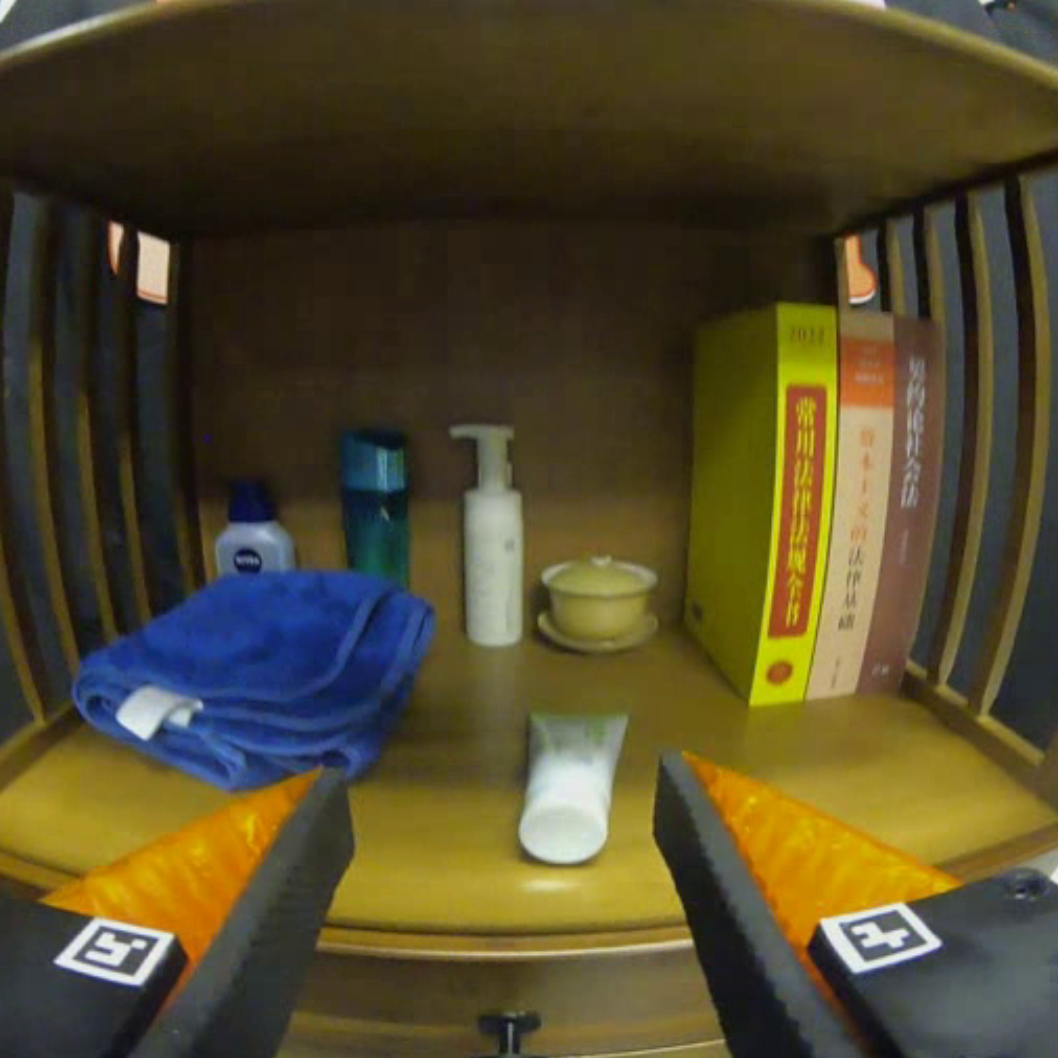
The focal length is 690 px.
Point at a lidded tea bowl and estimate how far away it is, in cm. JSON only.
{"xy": [599, 599], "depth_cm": 46.1}
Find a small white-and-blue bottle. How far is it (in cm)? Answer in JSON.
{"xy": [249, 540], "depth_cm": 49.0}
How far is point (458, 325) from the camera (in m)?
0.492
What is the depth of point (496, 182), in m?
0.397
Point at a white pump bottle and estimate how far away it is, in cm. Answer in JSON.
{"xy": [492, 540], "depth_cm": 48.7}
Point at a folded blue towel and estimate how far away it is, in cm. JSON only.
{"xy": [262, 674], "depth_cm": 31.7}
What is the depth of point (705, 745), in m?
0.344
